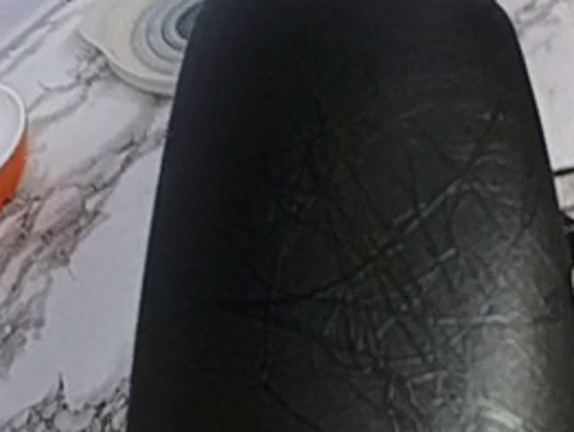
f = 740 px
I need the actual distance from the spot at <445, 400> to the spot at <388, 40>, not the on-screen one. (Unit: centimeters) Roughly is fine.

6 cm.

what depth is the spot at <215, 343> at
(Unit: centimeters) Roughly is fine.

9 cm.

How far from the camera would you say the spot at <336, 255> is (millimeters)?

96 mm.

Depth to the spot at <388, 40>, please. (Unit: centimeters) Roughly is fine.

12 cm.

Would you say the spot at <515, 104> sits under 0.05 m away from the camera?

No.

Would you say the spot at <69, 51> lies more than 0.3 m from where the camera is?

Yes.

